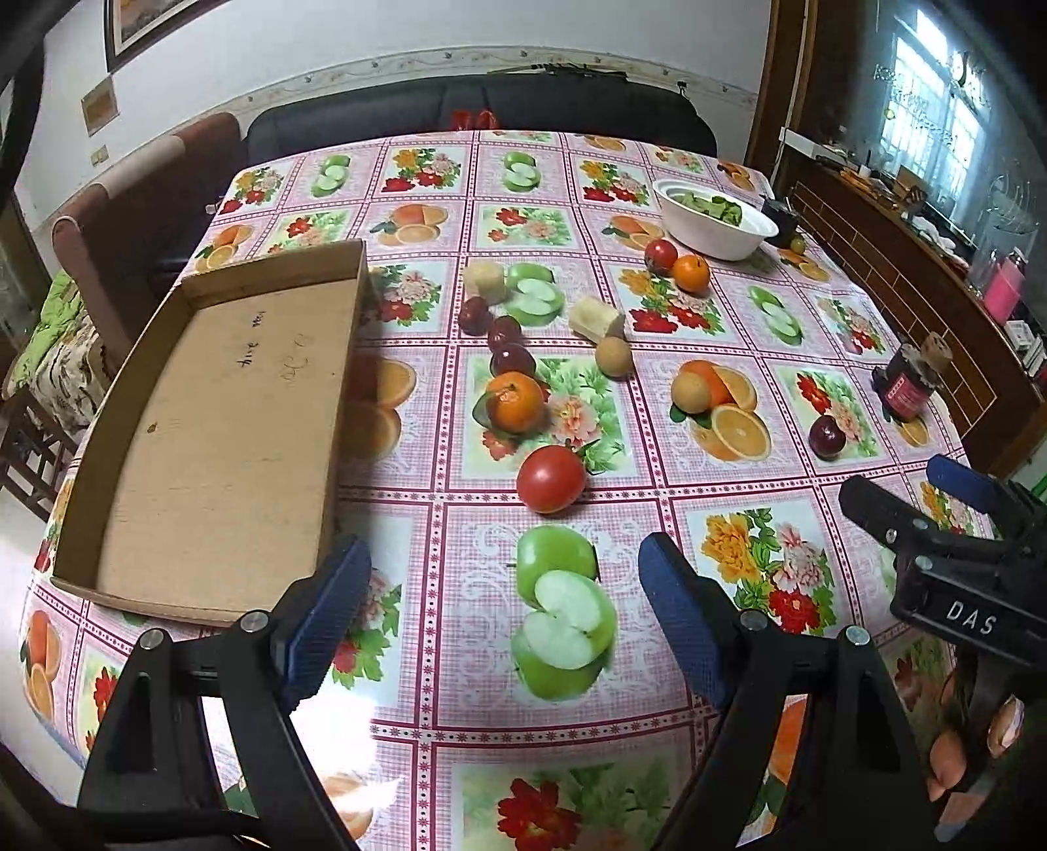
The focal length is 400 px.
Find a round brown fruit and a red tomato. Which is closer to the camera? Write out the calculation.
Round brown fruit: at (510, 355), depth ≈ 23.9 cm
Red tomato: at (550, 480), depth ≈ 19.0 cm
Comparison: 19.0 < 23.9
Closer to the camera: red tomato
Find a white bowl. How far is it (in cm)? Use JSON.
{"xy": [699, 232], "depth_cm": 33.9}
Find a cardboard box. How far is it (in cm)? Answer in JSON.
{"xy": [201, 503], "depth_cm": 19.1}
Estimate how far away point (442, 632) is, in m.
0.17
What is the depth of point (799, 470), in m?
0.22
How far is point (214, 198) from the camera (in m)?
1.08
